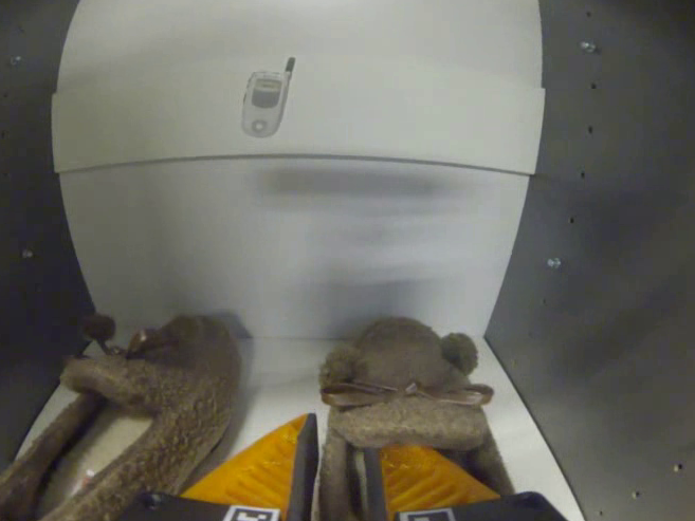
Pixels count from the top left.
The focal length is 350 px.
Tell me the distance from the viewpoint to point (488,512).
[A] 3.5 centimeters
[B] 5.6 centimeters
B

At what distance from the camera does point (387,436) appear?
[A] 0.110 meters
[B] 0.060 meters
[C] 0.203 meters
A

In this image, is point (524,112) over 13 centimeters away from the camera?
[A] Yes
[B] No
A

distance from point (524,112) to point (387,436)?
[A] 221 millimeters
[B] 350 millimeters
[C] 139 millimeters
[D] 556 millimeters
A

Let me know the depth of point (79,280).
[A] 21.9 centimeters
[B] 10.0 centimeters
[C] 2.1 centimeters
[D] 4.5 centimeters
A

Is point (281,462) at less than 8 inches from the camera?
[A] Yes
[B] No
A

